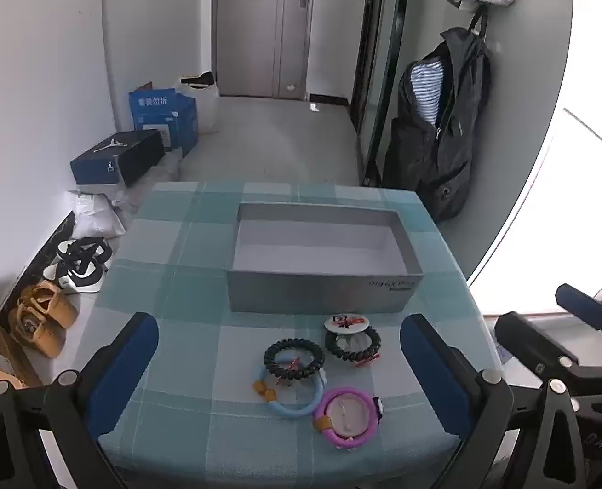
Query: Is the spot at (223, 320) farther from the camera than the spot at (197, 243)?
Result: nope
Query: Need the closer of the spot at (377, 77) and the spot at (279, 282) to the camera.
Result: the spot at (279, 282)
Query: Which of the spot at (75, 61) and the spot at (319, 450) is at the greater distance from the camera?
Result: the spot at (75, 61)
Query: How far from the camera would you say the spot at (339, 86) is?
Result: 87.5 in
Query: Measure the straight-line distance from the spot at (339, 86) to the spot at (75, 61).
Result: 82.9 in
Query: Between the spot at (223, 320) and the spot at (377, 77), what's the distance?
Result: 51.5 in
